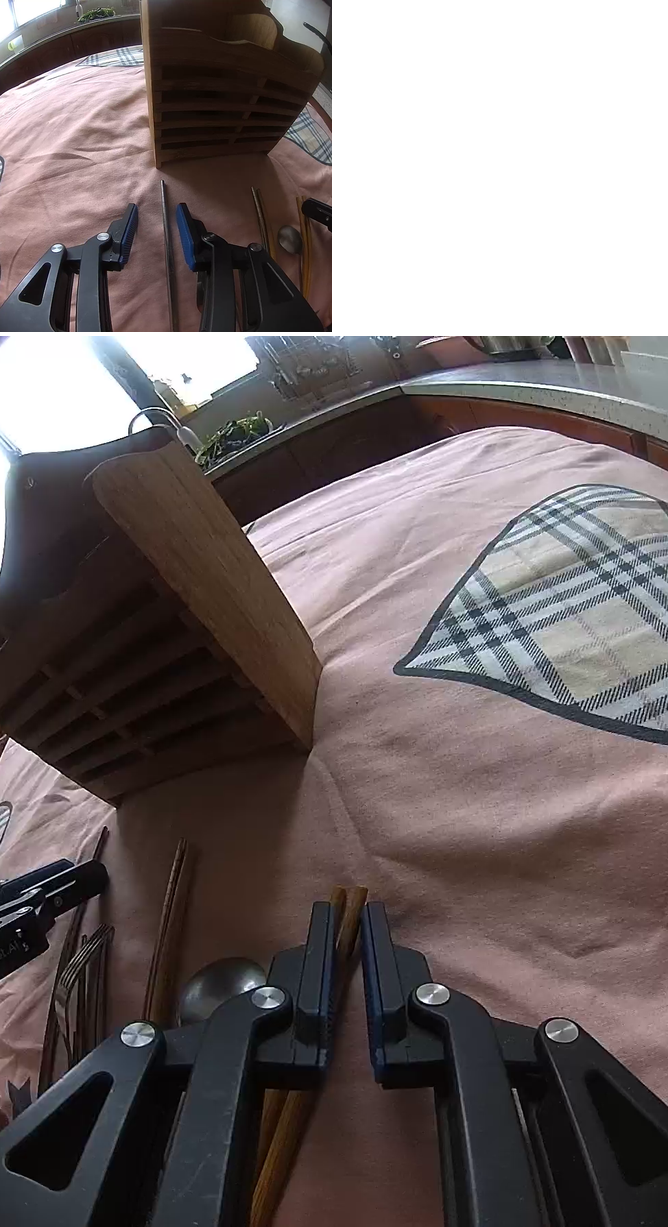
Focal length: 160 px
Distance from the slatted bamboo utensil rack @ (227, 102) to point (194, 146)? I need it in cm.
Answer:
4.8 centimeters
how far away is point (111, 141) from point (53, 59)
I need it in cm.
Answer:
116.0 centimeters
what is distance of the slatted bamboo utensil rack @ (227, 102) to the camera
I need it in cm.
Answer:
9.2 centimeters
Can you tell how far point (28, 127) is from the camera? I need it in cm.
Answer:
16.5 centimeters
